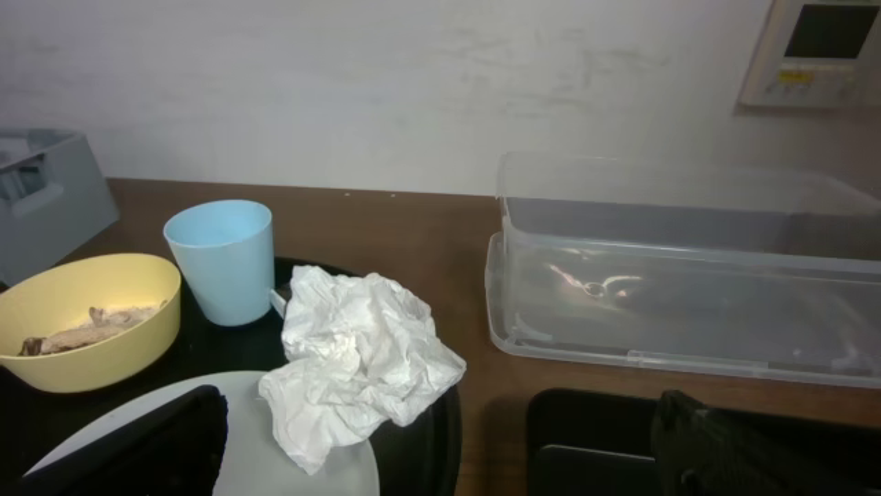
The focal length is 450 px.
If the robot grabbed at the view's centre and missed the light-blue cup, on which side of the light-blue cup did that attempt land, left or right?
right
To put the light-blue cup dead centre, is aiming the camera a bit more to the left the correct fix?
yes
